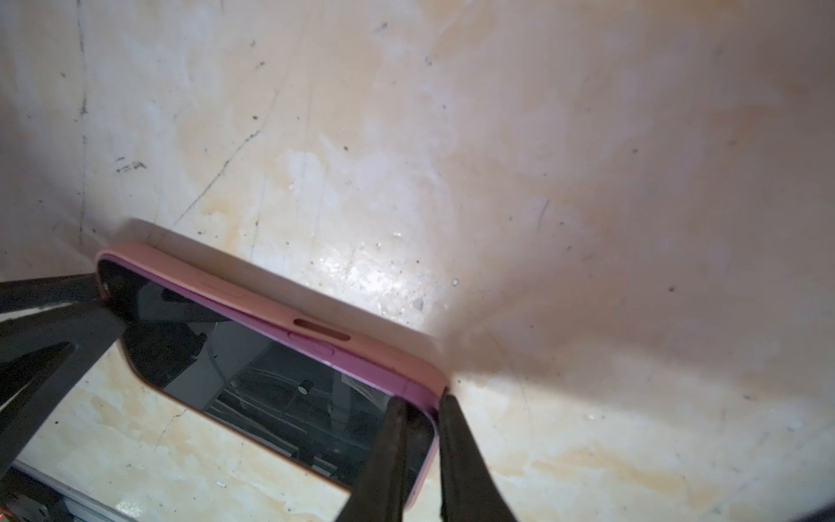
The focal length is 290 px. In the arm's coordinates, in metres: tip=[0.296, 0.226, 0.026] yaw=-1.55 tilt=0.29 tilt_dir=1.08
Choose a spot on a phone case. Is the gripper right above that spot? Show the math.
Phone case: pixel (375, 357)
Where the gripper would land: (420, 419)
Offset right in the picture ≈ -0.019 m
Offset up in the picture ≈ 0.013 m
Picture right, in the arm's axes = (cos(yaw), sin(yaw)) = (cos(-1.55), sin(-1.55)) = (0.021, -1.000)
Picture up, in the arm's axes = (-sin(yaw), cos(yaw)) = (1.000, 0.021)
Move = offset right × picture right + offset up × picture up = -0.019 × (0.021, -1.000) + 0.013 × (1.000, 0.021) = (0.013, 0.019) m
New position = tip + move = (0.296, 0.226) + (0.013, 0.019) = (0.309, 0.245) m
Length of the move = √(0.013² + 0.019²) = 0.023 m
Lined up (within 0.02 m)? 0.023 ≥ 0.02, so no
